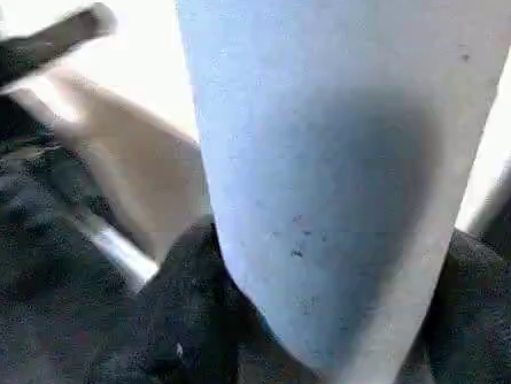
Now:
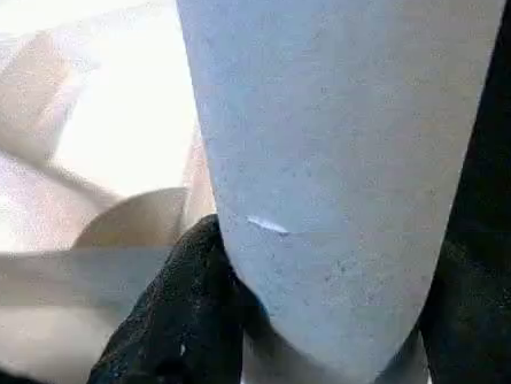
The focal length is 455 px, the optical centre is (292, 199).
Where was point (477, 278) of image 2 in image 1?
on the gripper
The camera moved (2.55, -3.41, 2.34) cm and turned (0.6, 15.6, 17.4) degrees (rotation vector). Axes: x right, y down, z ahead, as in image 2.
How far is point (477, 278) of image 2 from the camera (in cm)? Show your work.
Same point in image 1: it moves with the camera, so can't triangulate
Depth ≈ 8.2 cm
